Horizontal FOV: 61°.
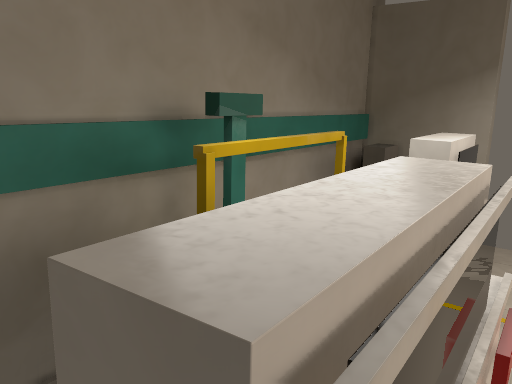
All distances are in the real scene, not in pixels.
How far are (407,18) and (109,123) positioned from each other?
3.923m

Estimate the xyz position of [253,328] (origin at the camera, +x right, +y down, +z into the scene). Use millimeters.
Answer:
(-2, 115, 362)

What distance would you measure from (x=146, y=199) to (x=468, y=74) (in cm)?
376.3

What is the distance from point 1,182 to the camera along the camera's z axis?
190.7 cm

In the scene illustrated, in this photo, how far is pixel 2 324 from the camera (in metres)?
2.059

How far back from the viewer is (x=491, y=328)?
1.282 metres

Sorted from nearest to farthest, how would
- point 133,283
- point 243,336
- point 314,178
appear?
point 243,336 < point 133,283 < point 314,178

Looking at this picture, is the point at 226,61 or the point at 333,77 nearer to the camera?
the point at 226,61

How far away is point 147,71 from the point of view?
2544 mm

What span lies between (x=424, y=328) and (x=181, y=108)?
2.502m

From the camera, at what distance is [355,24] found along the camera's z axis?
187.63 inches

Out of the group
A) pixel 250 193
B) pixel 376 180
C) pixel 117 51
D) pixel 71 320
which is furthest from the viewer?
pixel 250 193

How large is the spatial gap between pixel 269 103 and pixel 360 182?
8.829 ft

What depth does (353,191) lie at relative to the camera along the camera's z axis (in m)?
0.927

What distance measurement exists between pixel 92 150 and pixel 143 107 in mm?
457

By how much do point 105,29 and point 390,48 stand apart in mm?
3726

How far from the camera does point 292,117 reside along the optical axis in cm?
384.1

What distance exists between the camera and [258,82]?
3.454 meters

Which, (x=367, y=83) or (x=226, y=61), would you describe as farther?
(x=367, y=83)

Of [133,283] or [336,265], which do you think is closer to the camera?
[133,283]

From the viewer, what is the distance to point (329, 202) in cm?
82.0

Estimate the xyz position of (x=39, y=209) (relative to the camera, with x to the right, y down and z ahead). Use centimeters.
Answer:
(-106.8, 8.6, 212.8)

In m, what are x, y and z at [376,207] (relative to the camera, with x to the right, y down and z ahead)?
(0.221, 0.028, 0.791)
